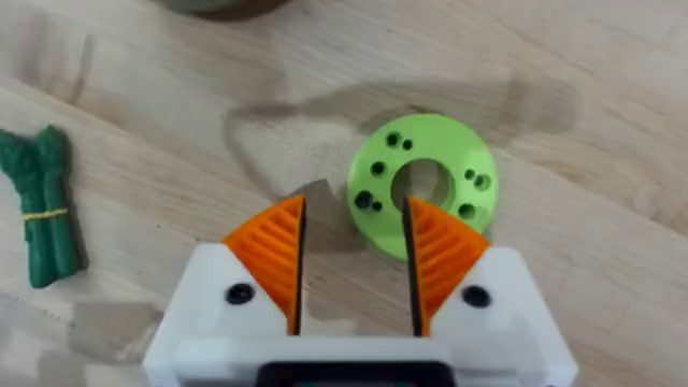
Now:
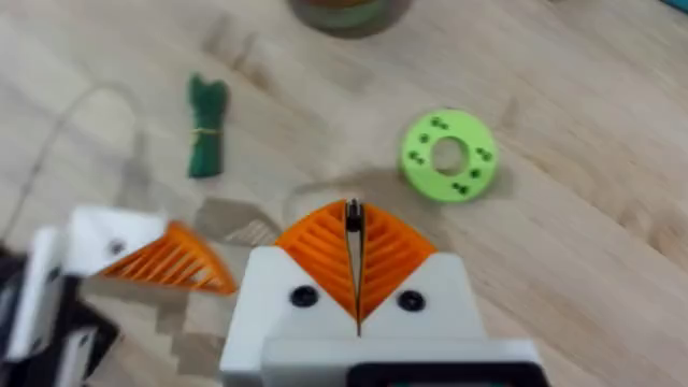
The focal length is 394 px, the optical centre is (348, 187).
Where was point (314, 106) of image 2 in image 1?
[204, 142]
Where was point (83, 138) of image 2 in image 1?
out of view
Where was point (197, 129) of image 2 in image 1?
[22, 214]
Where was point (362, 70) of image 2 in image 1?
[267, 71]
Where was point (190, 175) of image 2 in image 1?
[33, 285]
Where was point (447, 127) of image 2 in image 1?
[414, 145]
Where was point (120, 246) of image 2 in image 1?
out of view
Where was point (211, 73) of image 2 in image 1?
[35, 117]
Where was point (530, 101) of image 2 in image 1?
[539, 76]
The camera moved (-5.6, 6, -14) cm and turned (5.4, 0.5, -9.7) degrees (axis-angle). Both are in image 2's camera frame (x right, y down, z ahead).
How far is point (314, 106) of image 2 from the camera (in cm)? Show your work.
In image 1: (204, 142)
Lens distortion: small
With the camera's turn undone = (204, 142) rotated by (-5.4, -0.5, 9.7) degrees = (208, 155)
Disparity in x = 208 - 314 = -106 px
Pixels from centre = 208 - 348 = -140 px
Depth = (focal length × move right - pixels from centre × move ahead) / disparity = (394 × (-5.6) - (-140) × (-14)) / (-106) = (-2206.4 - 1960) / (-106) = -4166.4 / (-106) = 39.3 cm
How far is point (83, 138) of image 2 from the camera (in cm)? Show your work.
In image 1: out of view, so can't triangulate
Estimated depth ≈ 40.0 cm
